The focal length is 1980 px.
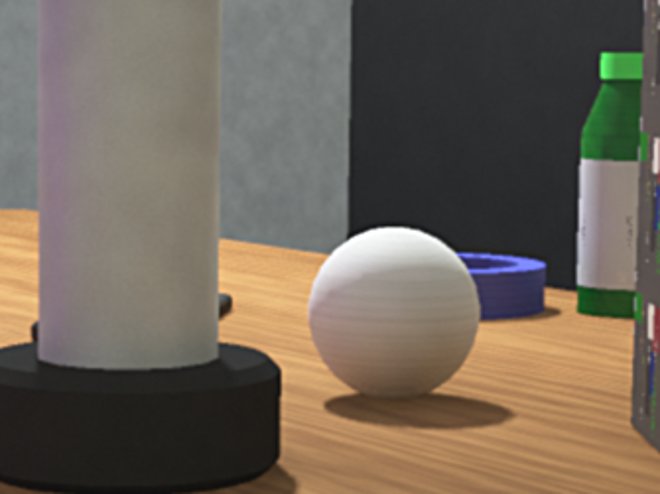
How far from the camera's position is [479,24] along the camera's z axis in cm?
174.0

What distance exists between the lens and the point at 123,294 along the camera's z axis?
0.583m

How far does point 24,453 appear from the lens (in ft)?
1.885

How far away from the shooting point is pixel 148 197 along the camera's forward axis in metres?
0.582

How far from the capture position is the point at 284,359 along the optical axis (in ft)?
2.788

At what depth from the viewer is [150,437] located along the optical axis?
1.863 feet
